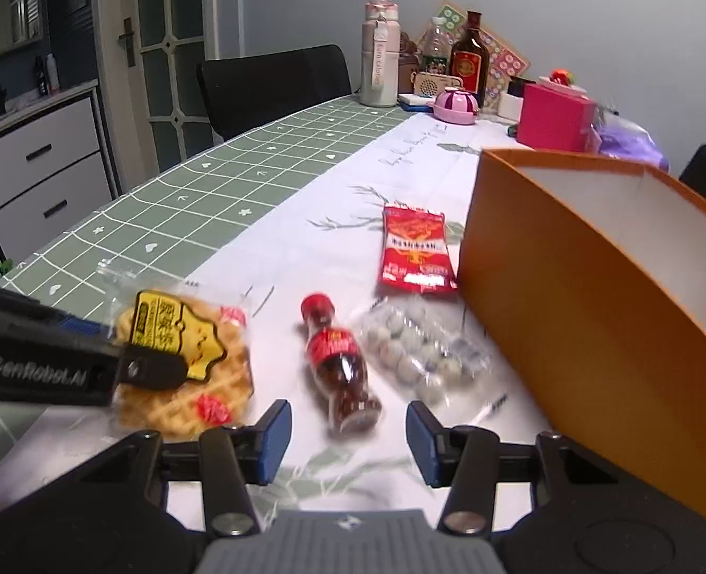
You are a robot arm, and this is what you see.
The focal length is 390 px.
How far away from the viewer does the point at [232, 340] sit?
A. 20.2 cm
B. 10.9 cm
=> A. 20.2 cm
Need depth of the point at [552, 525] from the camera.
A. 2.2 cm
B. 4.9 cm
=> B. 4.9 cm
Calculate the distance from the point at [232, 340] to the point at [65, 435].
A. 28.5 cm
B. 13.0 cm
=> B. 13.0 cm
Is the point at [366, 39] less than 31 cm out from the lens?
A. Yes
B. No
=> B. No
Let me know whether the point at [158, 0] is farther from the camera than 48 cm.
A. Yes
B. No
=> A. Yes
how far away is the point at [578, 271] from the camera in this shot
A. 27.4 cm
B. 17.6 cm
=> B. 17.6 cm
